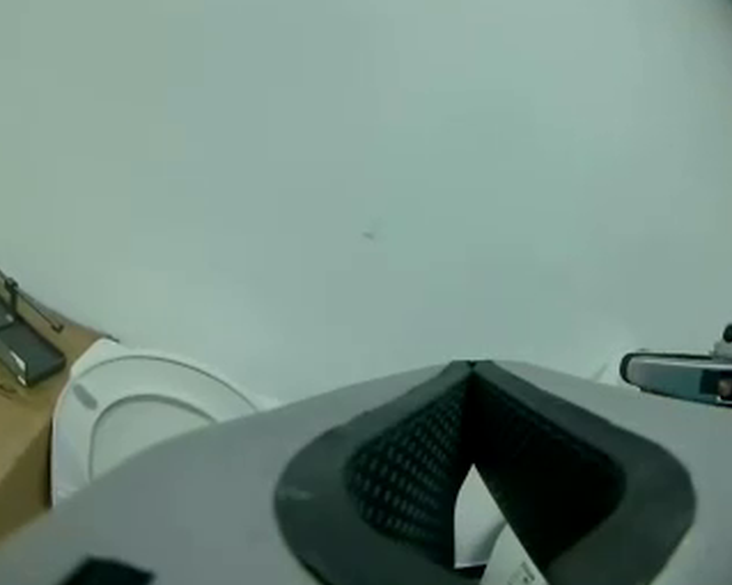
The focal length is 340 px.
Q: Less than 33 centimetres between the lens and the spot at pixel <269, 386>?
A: Nope
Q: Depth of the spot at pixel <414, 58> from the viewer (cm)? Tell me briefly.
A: The spot at pixel <414, 58> sits 56.9 centimetres from the camera.
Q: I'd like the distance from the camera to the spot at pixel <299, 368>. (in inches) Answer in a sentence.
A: Along the camera's viewing axis, the spot at pixel <299, 368> is 29.6 inches out.
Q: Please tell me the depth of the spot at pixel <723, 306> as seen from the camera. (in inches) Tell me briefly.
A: The depth of the spot at pixel <723, 306> is 35.7 inches.
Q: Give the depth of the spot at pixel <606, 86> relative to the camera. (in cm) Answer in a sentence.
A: From where the picture was taken, the spot at pixel <606, 86> is about 61.1 centimetres away.
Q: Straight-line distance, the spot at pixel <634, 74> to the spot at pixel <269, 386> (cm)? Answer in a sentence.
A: Measured in 3D, the distance from the spot at pixel <634, 74> to the spot at pixel <269, 386> is 117.7 centimetres.
